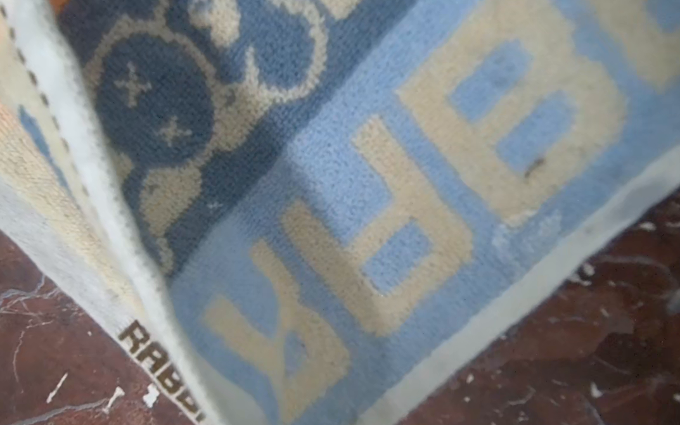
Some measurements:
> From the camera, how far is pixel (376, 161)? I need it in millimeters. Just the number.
111
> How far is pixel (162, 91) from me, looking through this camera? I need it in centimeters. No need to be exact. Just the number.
10
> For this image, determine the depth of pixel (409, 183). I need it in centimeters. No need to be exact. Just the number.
11
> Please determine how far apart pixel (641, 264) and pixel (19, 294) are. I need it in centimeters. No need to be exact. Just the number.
19
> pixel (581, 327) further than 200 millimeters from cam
no
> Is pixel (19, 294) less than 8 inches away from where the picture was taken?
yes
